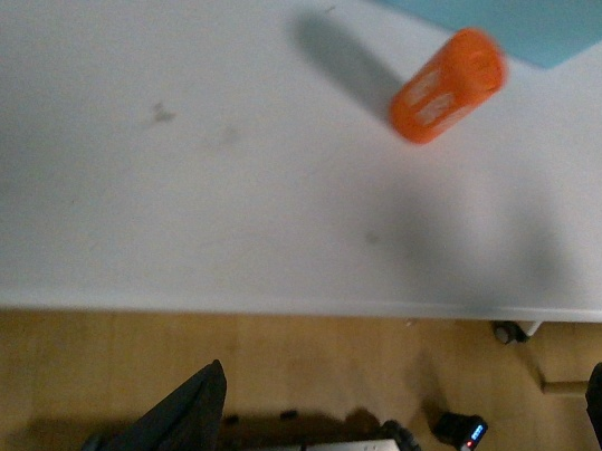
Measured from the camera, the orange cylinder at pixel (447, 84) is 0.277 m away.
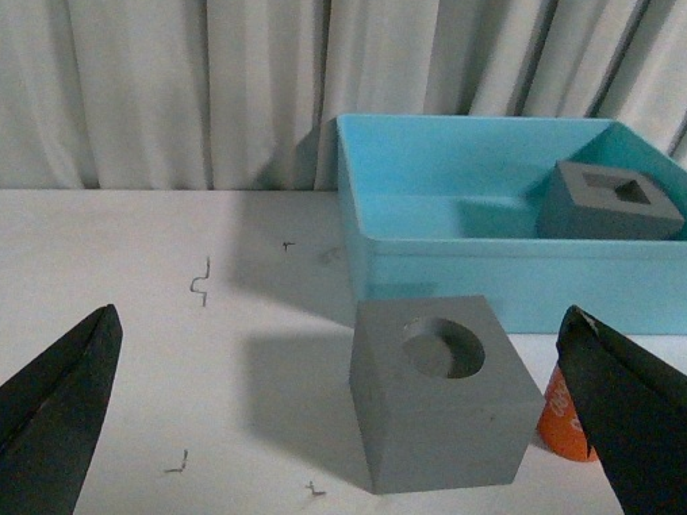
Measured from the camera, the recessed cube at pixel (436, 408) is 0.290 m away.
